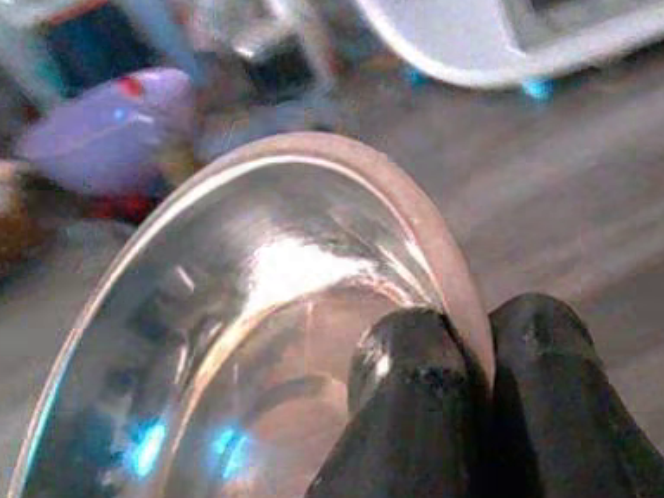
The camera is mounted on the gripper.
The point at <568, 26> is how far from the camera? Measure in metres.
0.384

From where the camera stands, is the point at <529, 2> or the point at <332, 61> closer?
point at <529, 2>

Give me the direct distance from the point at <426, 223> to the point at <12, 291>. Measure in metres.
0.453

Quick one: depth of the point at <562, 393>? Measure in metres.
0.070

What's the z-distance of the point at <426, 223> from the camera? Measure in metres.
0.102

